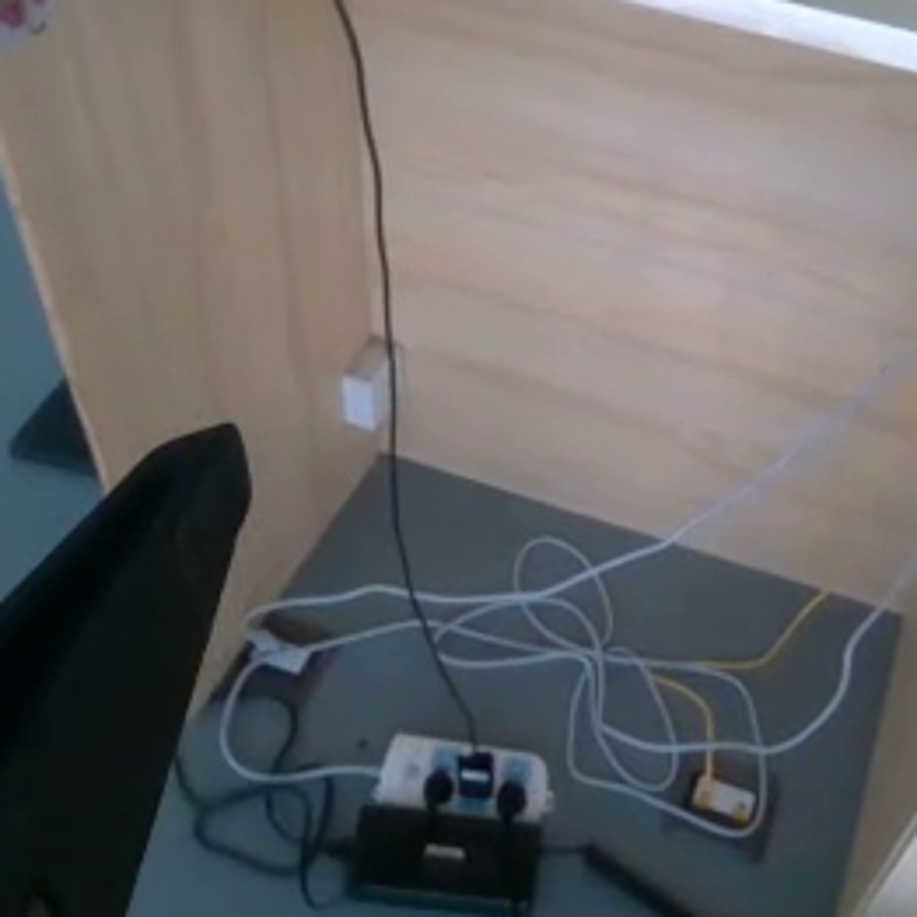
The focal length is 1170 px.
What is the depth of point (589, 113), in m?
1.117
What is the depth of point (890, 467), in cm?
130.5
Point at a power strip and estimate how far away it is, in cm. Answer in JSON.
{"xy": [414, 775], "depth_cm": 125.4}
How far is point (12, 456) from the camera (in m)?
1.535
